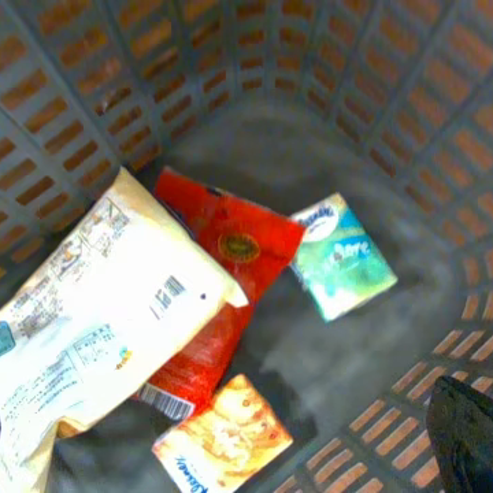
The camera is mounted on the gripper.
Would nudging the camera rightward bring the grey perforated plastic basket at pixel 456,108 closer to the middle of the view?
yes
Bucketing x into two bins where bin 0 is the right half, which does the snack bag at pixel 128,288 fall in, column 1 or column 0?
column 1
